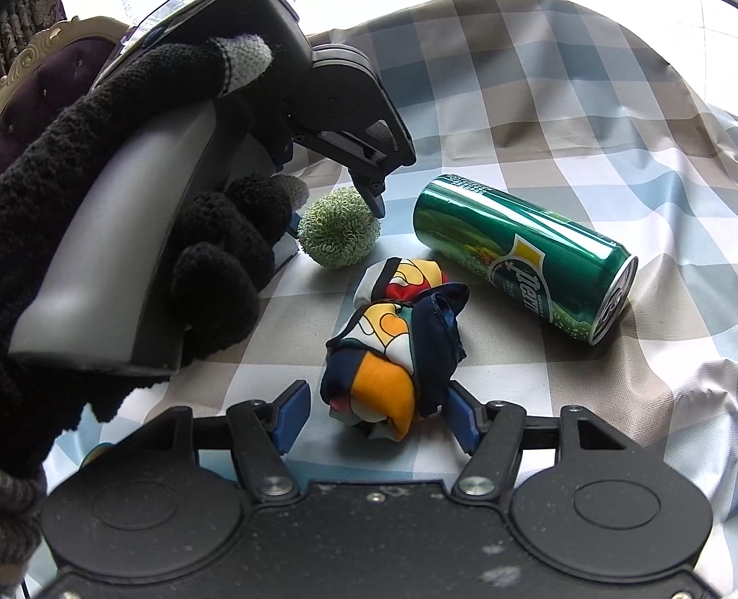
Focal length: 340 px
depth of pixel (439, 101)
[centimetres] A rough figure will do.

39 centimetres

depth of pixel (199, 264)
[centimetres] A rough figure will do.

8 centimetres

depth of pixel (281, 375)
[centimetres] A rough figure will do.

20 centimetres

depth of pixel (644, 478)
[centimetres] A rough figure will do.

5 centimetres

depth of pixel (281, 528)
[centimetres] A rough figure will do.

5 centimetres

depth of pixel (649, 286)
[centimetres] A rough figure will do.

16 centimetres

